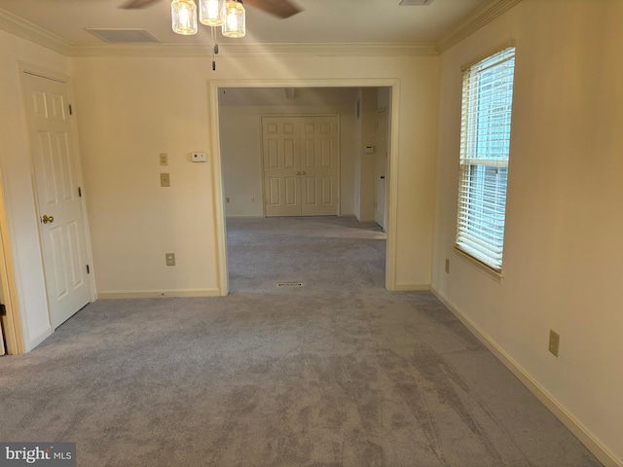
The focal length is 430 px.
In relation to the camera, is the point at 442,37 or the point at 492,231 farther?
the point at 442,37

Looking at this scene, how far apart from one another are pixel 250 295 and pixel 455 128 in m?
2.43

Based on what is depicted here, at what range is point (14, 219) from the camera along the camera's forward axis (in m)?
3.02

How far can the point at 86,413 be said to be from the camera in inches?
93.1

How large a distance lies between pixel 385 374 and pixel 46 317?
104 inches

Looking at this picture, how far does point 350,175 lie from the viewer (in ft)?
29.2

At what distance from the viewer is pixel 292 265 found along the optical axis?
5336 mm

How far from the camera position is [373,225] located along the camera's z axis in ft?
25.7

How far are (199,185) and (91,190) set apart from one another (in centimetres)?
100

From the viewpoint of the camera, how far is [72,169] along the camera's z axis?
12.6ft

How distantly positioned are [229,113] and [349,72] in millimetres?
5122

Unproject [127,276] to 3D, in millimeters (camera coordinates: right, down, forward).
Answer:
(-1813, 426, 4246)

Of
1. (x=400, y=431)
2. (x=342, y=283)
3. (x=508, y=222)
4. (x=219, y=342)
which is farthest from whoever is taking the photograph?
(x=342, y=283)

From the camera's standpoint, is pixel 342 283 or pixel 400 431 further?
pixel 342 283

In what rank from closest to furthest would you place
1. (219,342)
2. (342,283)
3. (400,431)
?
(400,431), (219,342), (342,283)

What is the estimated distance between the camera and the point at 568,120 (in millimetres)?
2141

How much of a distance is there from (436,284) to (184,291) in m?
2.47

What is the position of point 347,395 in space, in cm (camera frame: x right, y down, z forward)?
(21, 94, 250)

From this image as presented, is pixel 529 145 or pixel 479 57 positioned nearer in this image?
pixel 529 145

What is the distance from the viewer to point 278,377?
2723 millimetres

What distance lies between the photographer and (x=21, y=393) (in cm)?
256

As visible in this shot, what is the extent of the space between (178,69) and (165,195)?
45.3 inches

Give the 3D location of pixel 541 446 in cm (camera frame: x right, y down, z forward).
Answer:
(109, 100, 204)
